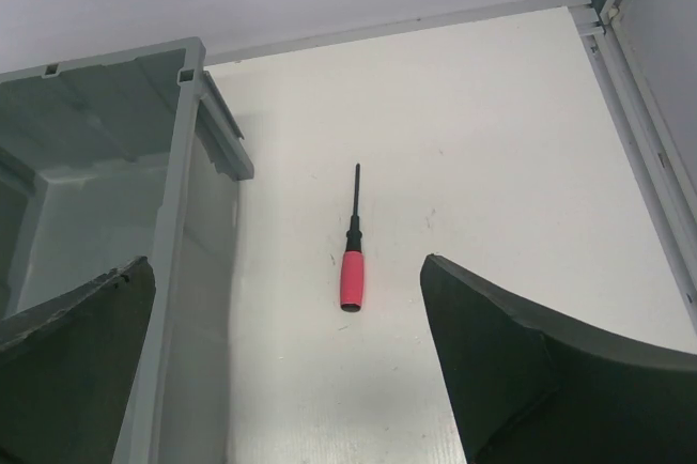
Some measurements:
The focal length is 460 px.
Prompt: Should the TCP slide left or right to align with the ribbed red handle?
A: right B: left
Response: A

Prompt: In this picture, how far from the camera is the ribbed red handle?
A: 43.7 cm B: 242.6 cm C: 137.0 cm D: 77.4 cm
Response: A

